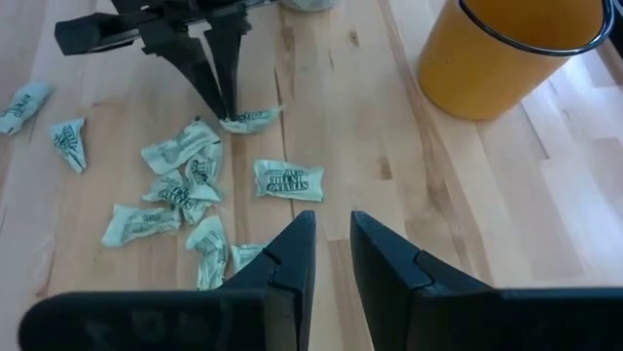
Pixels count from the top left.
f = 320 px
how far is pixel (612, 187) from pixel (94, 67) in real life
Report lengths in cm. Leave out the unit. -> 47
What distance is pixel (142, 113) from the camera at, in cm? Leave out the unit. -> 28
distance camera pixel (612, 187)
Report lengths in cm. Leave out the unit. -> 27
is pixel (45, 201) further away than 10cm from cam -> yes
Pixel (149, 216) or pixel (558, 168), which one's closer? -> pixel (149, 216)
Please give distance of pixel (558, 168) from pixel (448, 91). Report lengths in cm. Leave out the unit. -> 12
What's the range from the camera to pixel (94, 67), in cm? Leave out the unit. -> 29
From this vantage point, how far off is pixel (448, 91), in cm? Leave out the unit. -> 27
